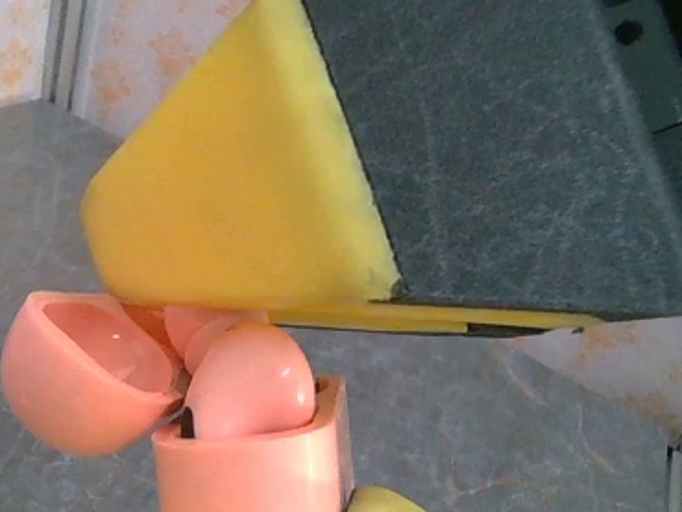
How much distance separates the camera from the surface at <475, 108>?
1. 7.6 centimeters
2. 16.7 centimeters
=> 1
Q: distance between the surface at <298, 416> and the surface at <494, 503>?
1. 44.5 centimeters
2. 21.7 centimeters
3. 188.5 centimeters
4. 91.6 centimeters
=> 1
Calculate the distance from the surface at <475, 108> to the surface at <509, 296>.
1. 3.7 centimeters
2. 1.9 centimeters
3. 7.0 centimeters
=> 2
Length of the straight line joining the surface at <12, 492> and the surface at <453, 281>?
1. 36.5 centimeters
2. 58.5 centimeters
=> 1
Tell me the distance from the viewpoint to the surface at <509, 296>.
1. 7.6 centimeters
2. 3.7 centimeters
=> 1
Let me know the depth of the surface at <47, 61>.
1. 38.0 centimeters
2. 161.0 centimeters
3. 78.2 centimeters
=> 3
